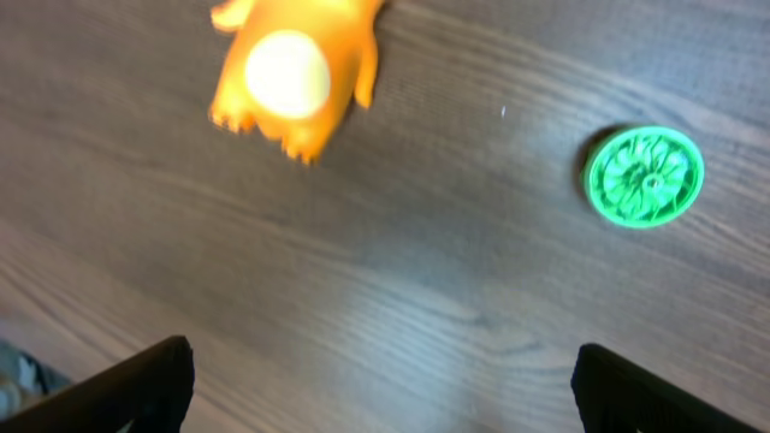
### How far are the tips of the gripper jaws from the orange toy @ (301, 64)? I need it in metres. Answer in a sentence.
The distance from the fingertips to the orange toy @ (301, 64) is 0.139 m.

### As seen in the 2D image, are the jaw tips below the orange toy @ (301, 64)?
Yes.

